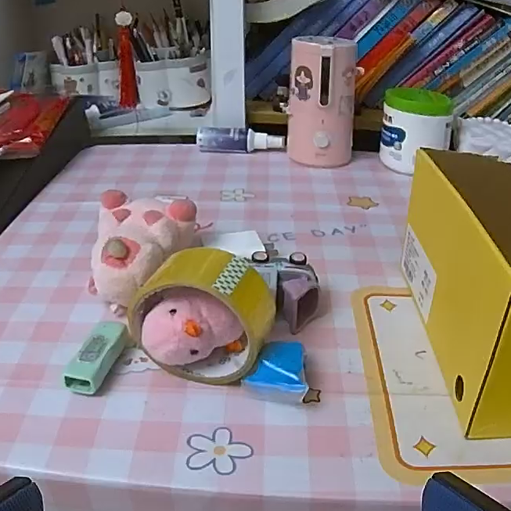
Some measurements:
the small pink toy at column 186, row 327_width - 46 millimetres
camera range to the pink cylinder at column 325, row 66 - 651 millimetres
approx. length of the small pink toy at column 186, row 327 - 66 millimetres
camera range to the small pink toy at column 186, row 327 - 374 millimetres
